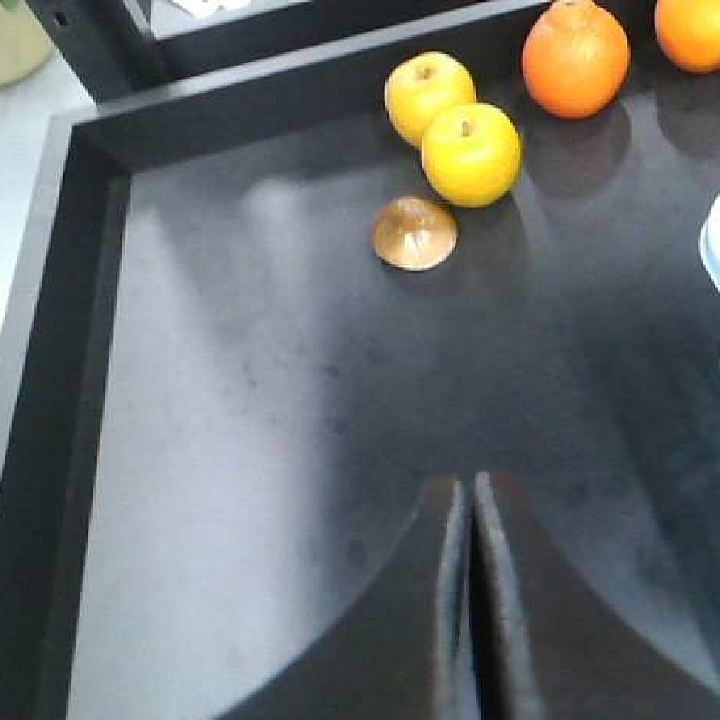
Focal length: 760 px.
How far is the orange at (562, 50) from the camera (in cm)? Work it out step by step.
Actual span: about 9.1 cm
Edges: (530, 29), (618, 88)
Span in the image = sqrt((618 - 530)^2 + (88 - 29)^2) = 106 px
Distance = focal length * actual span / span in the image = 760 * 9.1 / 106 = 65.2 cm
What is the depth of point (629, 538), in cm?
46.3
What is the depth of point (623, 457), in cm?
49.5
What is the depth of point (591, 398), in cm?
52.4
